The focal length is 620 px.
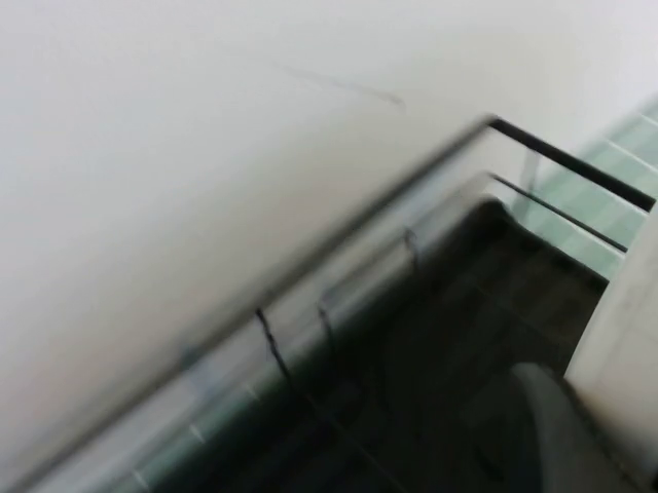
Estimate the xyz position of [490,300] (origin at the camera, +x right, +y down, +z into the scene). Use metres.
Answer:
(0.122, 0.037, 0.479)

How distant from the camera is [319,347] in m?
0.466

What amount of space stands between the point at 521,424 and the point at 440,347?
355 mm

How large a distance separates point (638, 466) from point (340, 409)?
35.2 centimetres

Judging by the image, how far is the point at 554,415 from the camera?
0.306 ft

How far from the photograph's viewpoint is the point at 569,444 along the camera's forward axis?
8.6 centimetres

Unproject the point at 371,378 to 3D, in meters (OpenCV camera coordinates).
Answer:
(0.029, 0.090, 0.445)

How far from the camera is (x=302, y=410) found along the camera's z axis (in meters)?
0.437

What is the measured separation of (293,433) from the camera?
42.7 centimetres

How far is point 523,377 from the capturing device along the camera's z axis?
0.109 metres

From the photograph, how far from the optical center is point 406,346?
0.459 meters

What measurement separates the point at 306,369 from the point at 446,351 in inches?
4.02

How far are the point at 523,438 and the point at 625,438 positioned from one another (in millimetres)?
15

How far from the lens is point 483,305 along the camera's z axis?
0.476 m

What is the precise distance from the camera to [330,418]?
0.430 m

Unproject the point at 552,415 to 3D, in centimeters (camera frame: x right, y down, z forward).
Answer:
(3.3, 2.4, 9.3)
